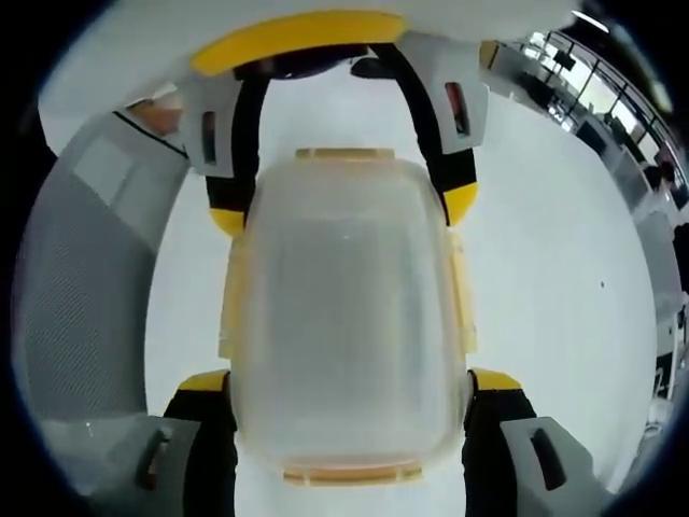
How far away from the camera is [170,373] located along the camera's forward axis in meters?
0.14

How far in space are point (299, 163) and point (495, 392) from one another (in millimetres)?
175

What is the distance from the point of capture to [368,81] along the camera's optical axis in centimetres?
30.6

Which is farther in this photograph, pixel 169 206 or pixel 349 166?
pixel 169 206

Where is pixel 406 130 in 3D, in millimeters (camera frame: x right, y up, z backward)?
(74, 171, -246)

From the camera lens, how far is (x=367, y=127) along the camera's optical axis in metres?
0.24

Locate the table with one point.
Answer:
[560, 280]

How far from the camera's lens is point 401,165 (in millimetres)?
148

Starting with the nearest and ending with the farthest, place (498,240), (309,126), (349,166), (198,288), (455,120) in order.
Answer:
(455,120) < (349,166) < (198,288) < (498,240) < (309,126)

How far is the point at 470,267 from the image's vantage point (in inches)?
7.12

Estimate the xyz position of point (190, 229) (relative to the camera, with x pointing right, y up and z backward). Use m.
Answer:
(-0.160, 0.036, -0.188)

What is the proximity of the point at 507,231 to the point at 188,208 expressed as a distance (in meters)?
0.34

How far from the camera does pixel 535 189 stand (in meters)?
0.23

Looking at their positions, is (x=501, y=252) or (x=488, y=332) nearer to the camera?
(x=488, y=332)

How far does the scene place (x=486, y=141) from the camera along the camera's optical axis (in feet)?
0.84

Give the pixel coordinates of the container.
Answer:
(347, 307)

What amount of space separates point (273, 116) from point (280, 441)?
1.133ft

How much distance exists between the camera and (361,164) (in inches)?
5.76

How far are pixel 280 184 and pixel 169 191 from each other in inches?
8.09
